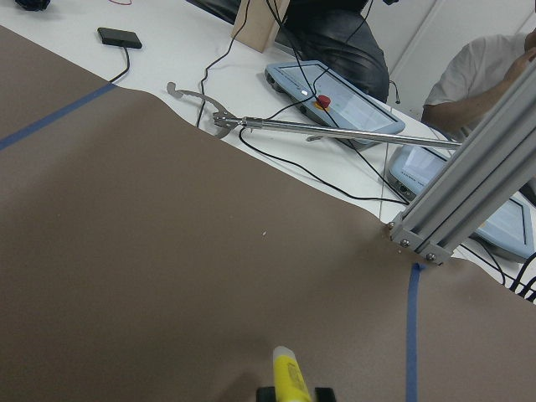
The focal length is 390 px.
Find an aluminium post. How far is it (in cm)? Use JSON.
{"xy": [469, 201], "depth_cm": 38.4}
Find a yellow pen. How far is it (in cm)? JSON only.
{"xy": [291, 377], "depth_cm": 18.0}
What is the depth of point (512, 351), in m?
0.39
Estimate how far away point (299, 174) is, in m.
0.67
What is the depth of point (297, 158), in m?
0.71
